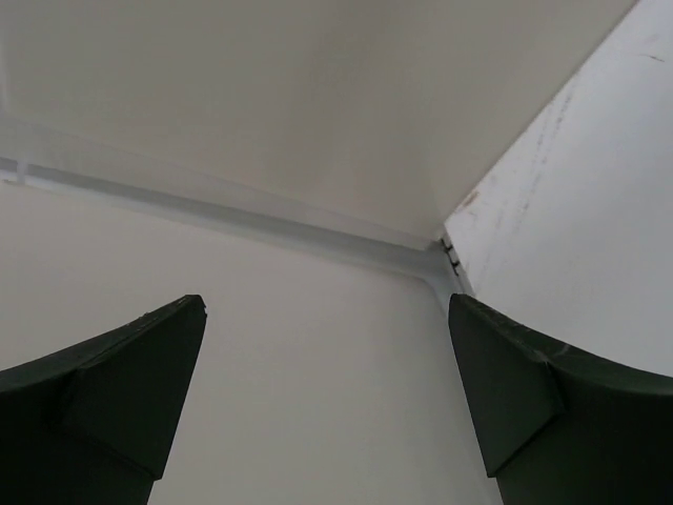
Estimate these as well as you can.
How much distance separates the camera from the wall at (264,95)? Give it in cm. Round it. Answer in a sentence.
The distance from the camera to the wall at (264,95) is 42cm.
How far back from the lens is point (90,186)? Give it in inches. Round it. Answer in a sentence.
The range from the camera to point (90,186) is 19in.
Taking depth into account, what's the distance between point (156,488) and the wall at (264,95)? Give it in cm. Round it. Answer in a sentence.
The segment joining point (156,488) and the wall at (264,95) has a length of 37cm.
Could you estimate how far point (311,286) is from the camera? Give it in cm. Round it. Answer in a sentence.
The camera sees point (311,286) at a depth of 55cm.
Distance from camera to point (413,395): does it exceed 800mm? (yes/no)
No.
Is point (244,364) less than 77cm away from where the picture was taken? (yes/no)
Yes.
